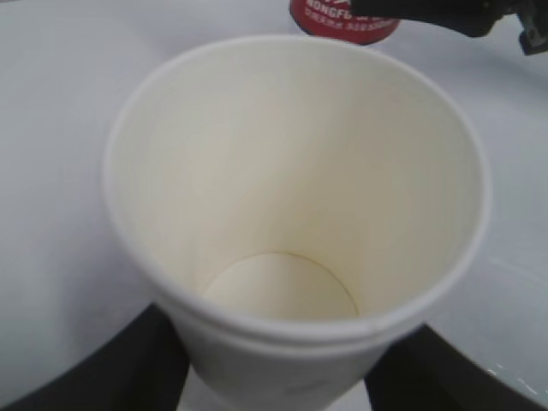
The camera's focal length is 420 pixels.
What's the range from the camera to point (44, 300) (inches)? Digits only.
6.4
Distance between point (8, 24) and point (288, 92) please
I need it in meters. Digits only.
0.274
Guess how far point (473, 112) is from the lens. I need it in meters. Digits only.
0.312
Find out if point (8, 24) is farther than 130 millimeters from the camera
Yes.
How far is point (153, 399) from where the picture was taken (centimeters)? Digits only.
8.3
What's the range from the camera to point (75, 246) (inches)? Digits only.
7.1
